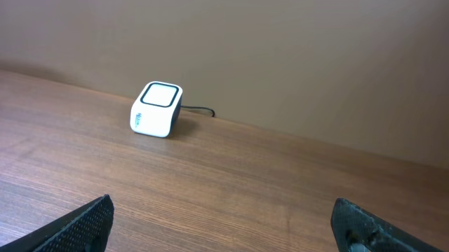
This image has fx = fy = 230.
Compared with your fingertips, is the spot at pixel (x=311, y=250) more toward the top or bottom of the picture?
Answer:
bottom
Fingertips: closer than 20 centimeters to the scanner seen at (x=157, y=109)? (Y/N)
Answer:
N
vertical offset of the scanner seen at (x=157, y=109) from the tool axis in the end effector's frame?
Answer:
9.9 centimeters down
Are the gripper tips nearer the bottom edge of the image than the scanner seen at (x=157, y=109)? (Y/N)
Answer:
Y
